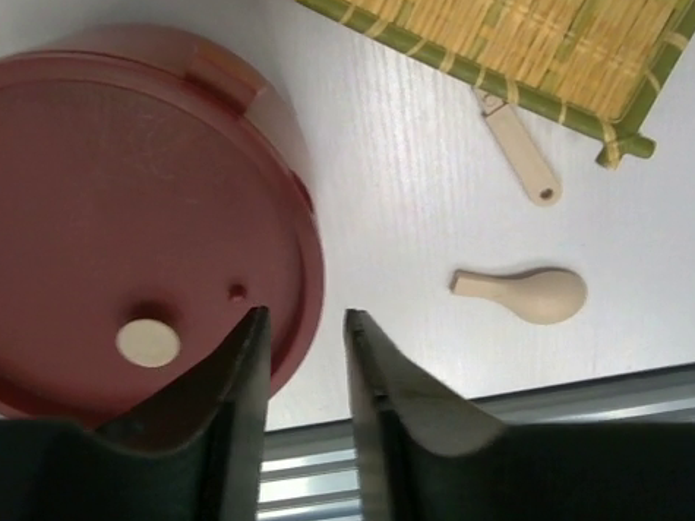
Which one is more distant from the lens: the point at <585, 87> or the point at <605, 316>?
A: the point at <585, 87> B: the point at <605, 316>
B
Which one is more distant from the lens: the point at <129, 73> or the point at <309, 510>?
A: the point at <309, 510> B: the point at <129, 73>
A
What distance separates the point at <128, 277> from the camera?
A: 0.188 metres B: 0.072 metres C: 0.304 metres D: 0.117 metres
A
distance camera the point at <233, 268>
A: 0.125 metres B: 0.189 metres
B
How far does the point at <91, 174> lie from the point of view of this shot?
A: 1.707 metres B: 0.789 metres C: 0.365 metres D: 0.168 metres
D
